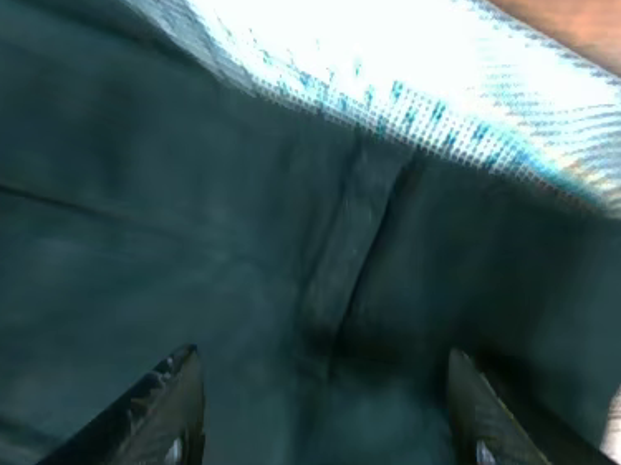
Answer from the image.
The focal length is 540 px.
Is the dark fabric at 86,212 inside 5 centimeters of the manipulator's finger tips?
No
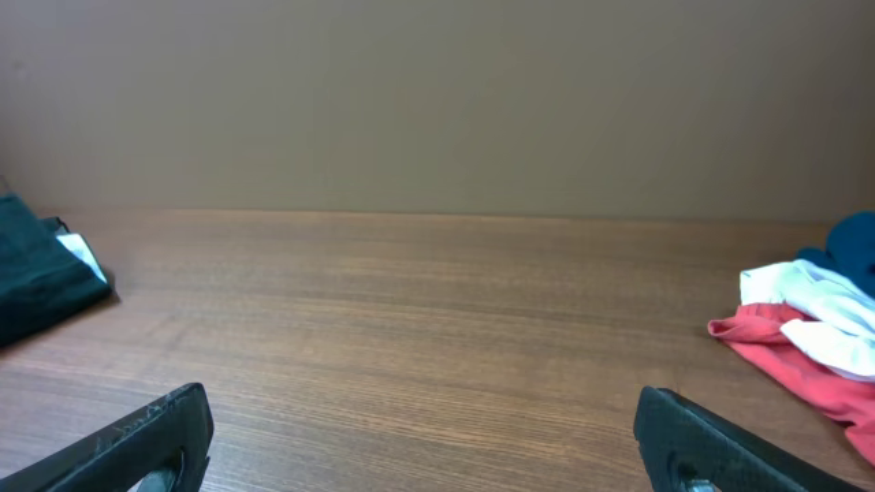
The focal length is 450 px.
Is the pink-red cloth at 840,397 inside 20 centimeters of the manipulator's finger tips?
No
